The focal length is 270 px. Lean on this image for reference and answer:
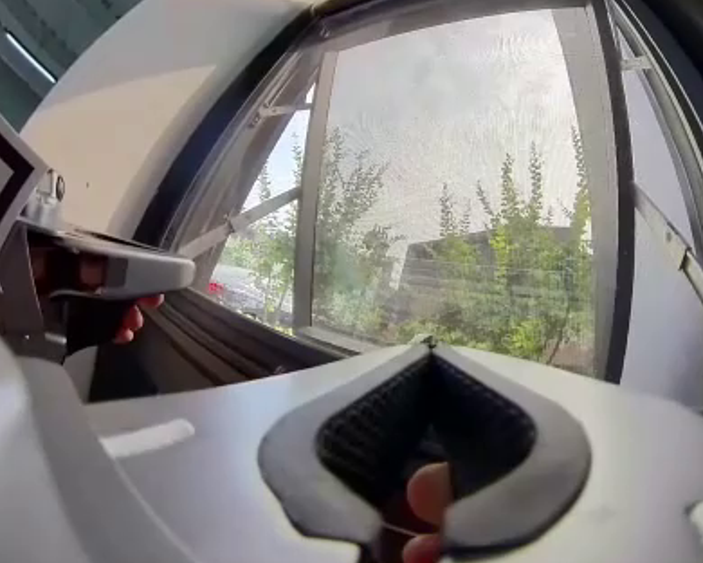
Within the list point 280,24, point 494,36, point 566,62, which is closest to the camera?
point 566,62

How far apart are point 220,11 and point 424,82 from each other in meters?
0.46

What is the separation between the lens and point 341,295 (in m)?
0.67

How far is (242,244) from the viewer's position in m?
0.58

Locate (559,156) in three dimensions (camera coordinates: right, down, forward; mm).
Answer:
(358, -208, 349)

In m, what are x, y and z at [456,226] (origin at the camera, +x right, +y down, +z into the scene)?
(0.198, -0.100, 0.485)

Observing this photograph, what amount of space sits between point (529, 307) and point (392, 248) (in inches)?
11.71

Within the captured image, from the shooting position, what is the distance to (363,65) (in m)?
0.56

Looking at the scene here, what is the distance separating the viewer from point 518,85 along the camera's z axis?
1.193 ft

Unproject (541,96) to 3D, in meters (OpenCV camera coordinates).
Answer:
(0.340, -0.334, 0.343)

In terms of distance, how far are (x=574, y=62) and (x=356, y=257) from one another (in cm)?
62.5

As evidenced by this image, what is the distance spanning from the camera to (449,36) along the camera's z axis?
420 millimetres

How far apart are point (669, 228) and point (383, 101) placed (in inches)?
23.56

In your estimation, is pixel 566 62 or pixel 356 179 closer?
pixel 566 62

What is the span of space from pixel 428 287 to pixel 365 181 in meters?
0.28

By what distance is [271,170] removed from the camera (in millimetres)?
603

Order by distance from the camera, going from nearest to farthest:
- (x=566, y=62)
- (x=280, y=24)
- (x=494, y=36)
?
(x=566, y=62) < (x=494, y=36) < (x=280, y=24)

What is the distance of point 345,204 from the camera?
63.1 centimetres

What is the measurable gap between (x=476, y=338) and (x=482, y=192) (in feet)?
0.92

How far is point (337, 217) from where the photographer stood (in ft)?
2.13

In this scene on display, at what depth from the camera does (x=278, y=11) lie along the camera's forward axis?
476 millimetres

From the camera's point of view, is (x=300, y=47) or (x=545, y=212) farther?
(x=300, y=47)

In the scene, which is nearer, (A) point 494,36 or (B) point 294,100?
(A) point 494,36
